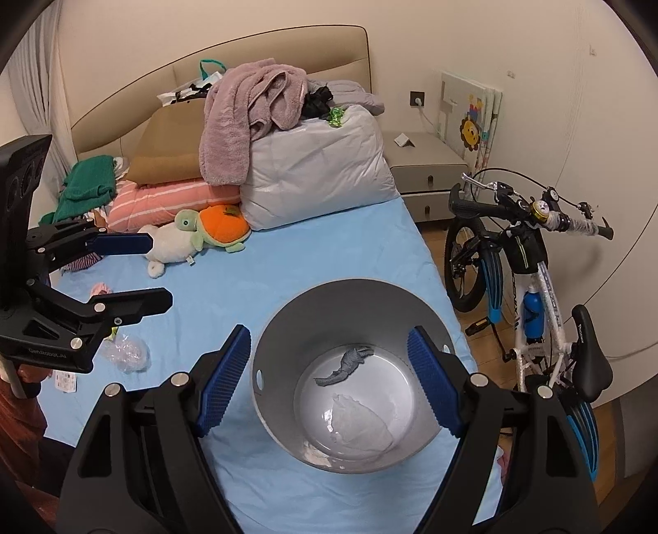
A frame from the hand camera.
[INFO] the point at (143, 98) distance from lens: 782 mm
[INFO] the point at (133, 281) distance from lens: 698 mm
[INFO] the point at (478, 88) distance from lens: 767 mm
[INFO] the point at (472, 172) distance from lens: 1068 mm
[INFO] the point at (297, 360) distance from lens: 402 mm
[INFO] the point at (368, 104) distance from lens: 706 mm
